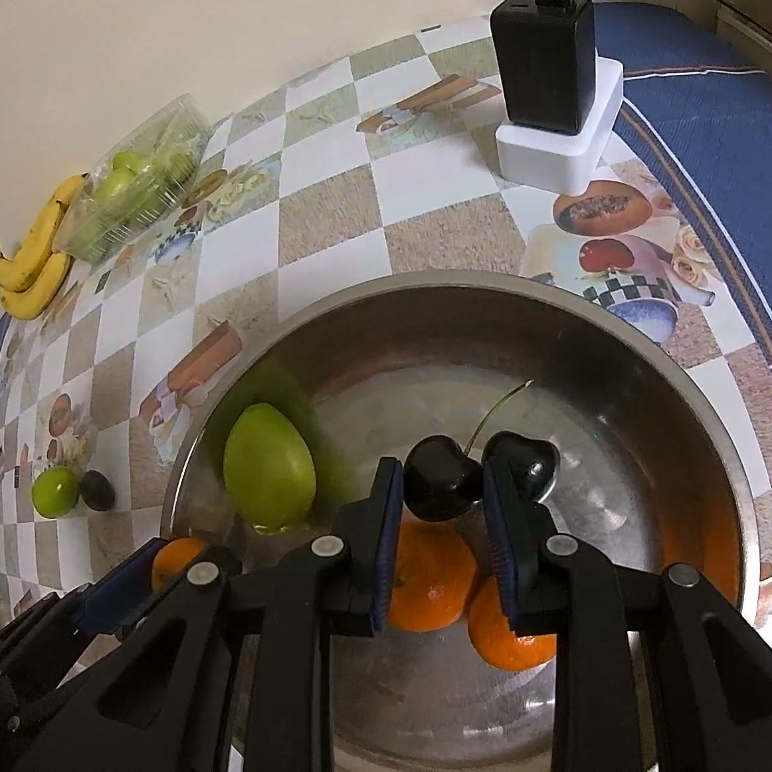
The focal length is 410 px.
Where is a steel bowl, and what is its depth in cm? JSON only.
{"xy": [390, 362], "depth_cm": 17.2}
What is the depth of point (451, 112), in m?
0.236
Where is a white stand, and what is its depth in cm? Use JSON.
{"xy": [541, 158], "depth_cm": 17.8}
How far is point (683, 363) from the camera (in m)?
0.148
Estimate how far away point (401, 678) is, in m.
0.130
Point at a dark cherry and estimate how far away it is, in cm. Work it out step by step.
Location: (441, 479)
Edges: (443, 435), (443, 520)
Size in pixels = 520 - 435 = 85 px
Real size ~ 2.7 cm
Depth = focal length * real size / size in pixels = 410 * 2.7 / 85 = 13.0 cm
